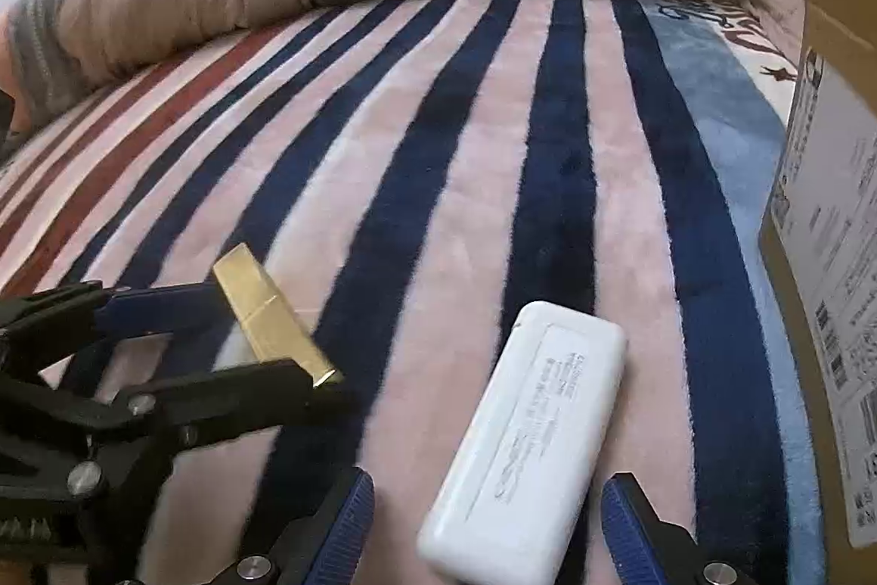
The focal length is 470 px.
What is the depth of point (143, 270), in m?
0.19
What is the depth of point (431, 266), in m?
0.17
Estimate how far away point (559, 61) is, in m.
0.27
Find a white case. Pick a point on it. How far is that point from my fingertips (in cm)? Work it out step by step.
Where the fingertips would meet: at (485, 489), depth: about 12.9 cm
White case: at (497, 530), depth: about 10.4 cm
Forward = object depth - fingertip depth = 10.4 - 12.9 = -2.5 cm
Right of the fingertips: about 0.3 cm
Down from the fingertips: about 0.3 cm
Straight-line distance = sqrt(forward^2 + right^2 + down^2) = sqrt((-2.5)^2 + 0.3^2 + 0.3^2) = 2.5 cm
